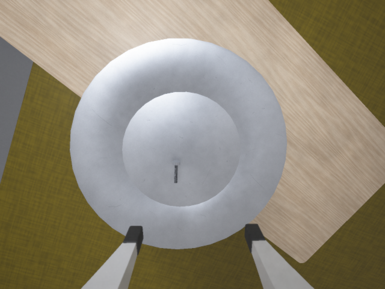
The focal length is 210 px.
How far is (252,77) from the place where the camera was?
8.60 inches

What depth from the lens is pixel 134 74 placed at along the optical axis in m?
0.210

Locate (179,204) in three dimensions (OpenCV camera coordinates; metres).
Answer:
(-0.015, 0.073, 0.254)

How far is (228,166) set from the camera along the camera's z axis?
0.249 m

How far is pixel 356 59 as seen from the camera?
9.40 inches

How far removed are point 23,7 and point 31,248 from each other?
0.267 m

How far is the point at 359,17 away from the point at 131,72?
256mm

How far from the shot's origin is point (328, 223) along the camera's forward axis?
0.931 ft

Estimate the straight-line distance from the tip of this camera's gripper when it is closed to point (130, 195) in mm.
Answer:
127

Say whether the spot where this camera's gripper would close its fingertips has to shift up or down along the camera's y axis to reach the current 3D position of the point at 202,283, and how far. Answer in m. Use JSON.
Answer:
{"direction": "down", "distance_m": 0.135}

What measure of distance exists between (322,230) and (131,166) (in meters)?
0.270

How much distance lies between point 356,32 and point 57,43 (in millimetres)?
321

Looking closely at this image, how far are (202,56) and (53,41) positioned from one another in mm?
150

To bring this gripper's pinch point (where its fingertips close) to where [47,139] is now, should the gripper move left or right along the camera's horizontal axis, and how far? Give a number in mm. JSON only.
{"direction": "left", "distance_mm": 161}

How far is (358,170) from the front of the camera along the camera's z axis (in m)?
0.270

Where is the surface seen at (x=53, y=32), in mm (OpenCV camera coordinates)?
(-139, -112, 207)

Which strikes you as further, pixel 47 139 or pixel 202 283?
pixel 202 283

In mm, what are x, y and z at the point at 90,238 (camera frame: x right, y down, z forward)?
(-127, 117, 259)

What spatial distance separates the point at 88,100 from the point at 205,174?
0.150 meters

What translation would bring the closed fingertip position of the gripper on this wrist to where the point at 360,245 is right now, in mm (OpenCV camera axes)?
(239, 87, 157)

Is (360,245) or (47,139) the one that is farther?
(360,245)

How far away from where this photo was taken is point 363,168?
0.270 meters

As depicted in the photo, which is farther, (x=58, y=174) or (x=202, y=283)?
(x=202, y=283)

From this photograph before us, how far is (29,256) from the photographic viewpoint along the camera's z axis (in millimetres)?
257

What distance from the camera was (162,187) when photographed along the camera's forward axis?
248mm
